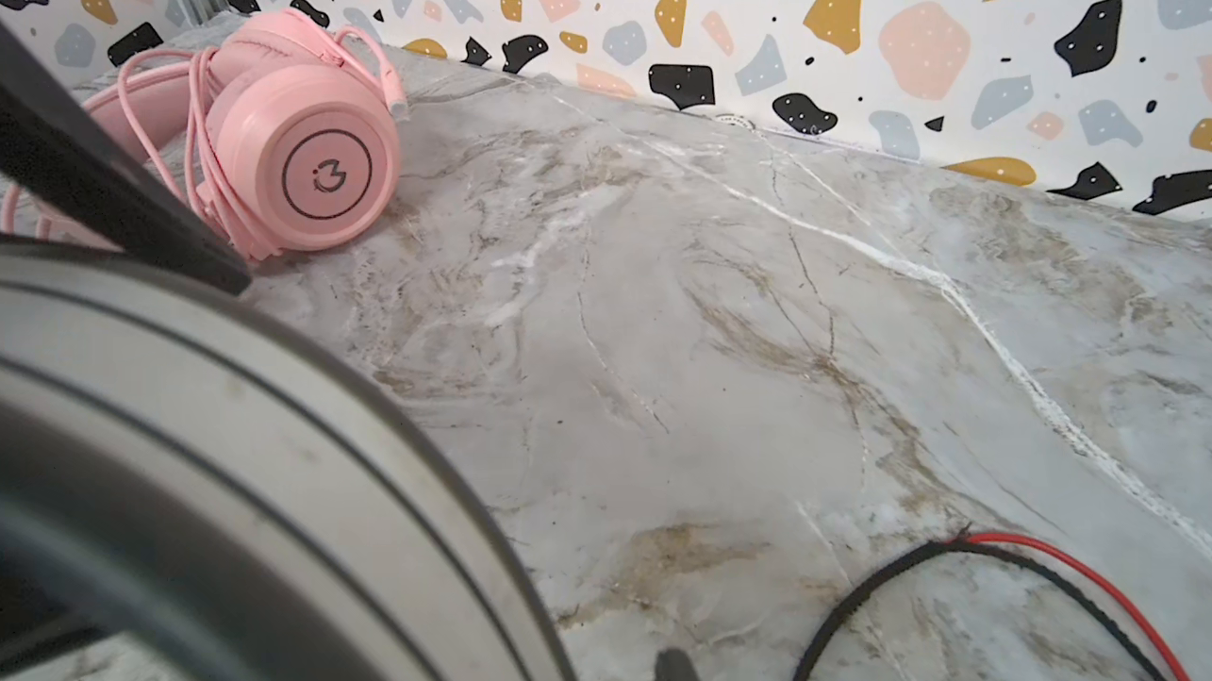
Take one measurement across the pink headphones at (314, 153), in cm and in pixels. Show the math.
Actual size ≈ 14.4 cm
Opposite edges: (201, 51), (380, 212)
Size in pixels = √((380 - 201)² + (212 - 51)²) = 241 px
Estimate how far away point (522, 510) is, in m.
0.27
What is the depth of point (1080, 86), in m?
0.41
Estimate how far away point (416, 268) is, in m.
0.38
